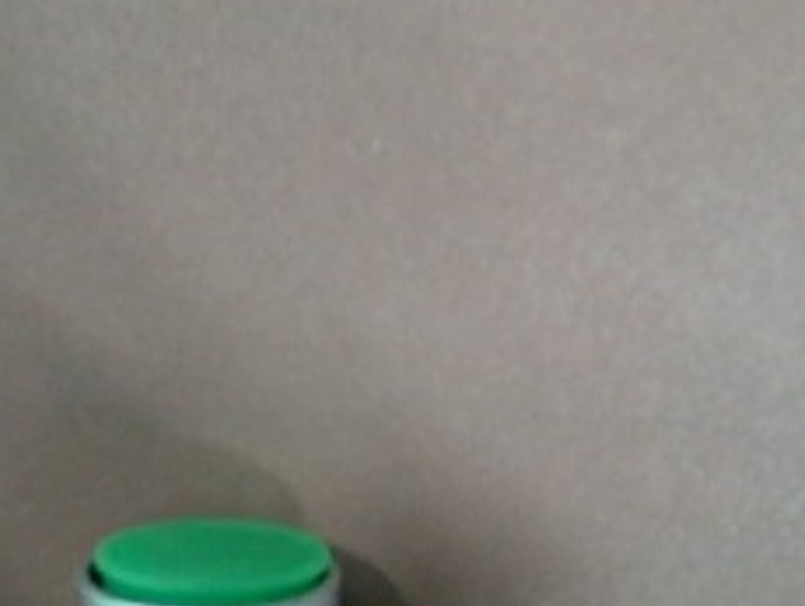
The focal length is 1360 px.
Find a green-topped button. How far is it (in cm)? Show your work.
Pixel: (187, 565)
Opposite edges: (92, 563), (330, 563)
Size in pixels = 330 - 92 = 238 px
Physical size ≈ 2.4 cm
Depth = focal length × physical size / size in pixels = 1360 × 2.4 / 238 = 13.7 cm
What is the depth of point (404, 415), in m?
0.145
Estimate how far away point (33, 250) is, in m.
0.145
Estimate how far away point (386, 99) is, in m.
0.139
